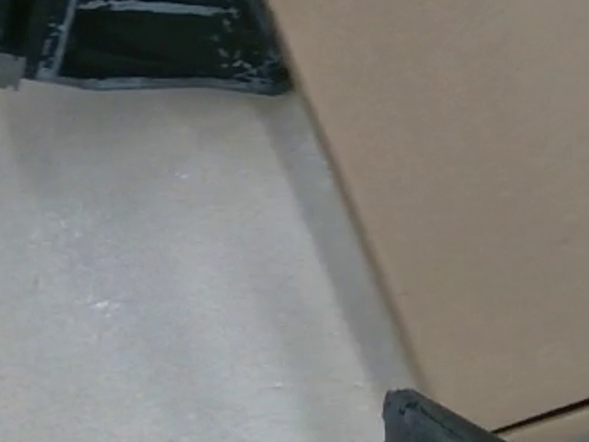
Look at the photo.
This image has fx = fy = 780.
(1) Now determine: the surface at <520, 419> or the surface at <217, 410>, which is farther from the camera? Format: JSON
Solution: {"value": "surface at <217, 410>"}
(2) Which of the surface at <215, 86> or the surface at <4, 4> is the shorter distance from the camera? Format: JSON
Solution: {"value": "surface at <4, 4>"}
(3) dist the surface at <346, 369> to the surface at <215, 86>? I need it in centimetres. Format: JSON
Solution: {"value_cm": 9.4}
